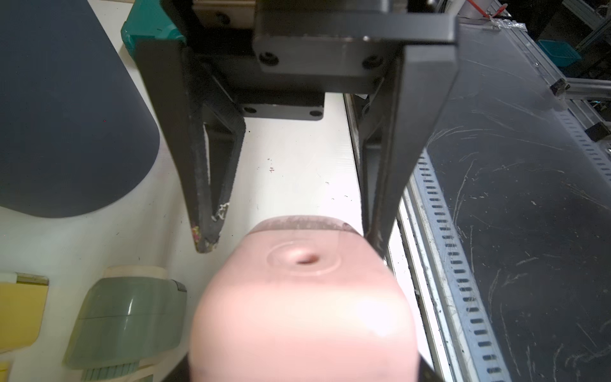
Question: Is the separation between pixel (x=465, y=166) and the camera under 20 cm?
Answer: no

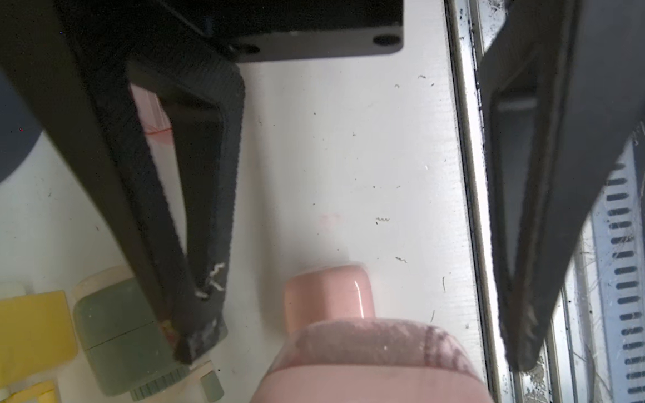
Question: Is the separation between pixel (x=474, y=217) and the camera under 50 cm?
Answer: yes

